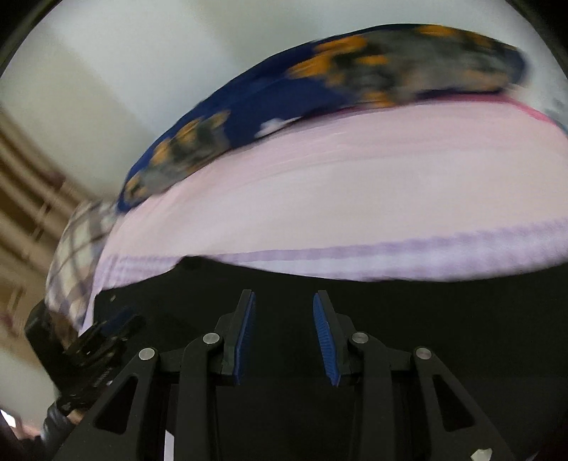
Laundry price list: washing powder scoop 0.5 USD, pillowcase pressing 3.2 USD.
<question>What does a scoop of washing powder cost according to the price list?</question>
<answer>0.5 USD</answer>
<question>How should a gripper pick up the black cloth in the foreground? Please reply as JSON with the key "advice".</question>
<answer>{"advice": "Pinch a raised fold or edge of the cloth between the fingertips and lift slowly so it doesn't drag the bedding along."}</answer>
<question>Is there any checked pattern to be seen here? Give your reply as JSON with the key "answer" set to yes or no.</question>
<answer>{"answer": "yes"}</answer>
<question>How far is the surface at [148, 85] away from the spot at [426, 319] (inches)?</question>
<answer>27.5</answer>
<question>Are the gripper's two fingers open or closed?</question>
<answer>The gripper's two fingers are open, with a gap between them.</answer>
